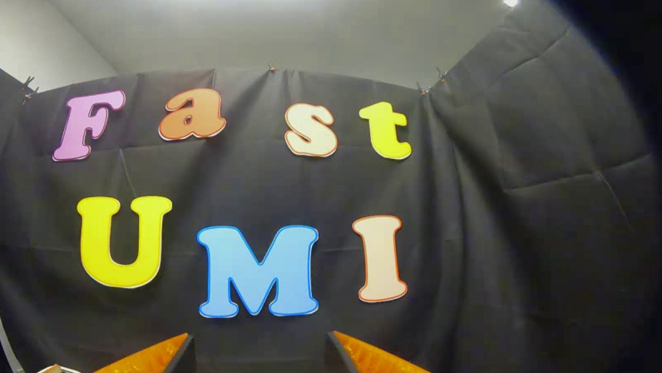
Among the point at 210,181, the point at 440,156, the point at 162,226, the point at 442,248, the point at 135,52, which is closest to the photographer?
the point at 162,226

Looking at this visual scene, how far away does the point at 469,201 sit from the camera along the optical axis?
0.827 metres

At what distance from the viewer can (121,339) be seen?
47.5cm

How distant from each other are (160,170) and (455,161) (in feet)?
3.180

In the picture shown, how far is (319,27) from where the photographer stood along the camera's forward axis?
5.978ft

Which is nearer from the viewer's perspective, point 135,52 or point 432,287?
point 432,287

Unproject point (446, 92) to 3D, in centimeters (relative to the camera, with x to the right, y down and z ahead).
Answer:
(47.2, -43.1, 95.2)

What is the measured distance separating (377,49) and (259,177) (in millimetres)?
1919

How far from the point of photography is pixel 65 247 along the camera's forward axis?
19.85 inches

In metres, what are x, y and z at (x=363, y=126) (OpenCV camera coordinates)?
(0.123, -0.242, 0.947)

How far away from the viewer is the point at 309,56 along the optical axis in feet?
6.703

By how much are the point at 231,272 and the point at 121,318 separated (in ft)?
1.222

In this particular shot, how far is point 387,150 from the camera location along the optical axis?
93.3 cm

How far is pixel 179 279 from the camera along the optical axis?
1.961ft

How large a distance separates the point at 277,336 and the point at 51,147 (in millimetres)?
1086

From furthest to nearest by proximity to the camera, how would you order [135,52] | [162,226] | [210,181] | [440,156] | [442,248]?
[135,52]
[440,156]
[442,248]
[210,181]
[162,226]

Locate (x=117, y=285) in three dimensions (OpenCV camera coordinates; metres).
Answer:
(-0.576, 0.297, 0.530)

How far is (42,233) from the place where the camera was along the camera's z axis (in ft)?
1.591

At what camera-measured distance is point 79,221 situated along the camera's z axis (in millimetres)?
550

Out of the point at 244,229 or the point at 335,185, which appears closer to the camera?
the point at 244,229

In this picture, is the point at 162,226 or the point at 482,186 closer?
the point at 162,226

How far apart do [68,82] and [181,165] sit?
1.717 m

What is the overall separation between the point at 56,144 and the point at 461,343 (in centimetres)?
160.4
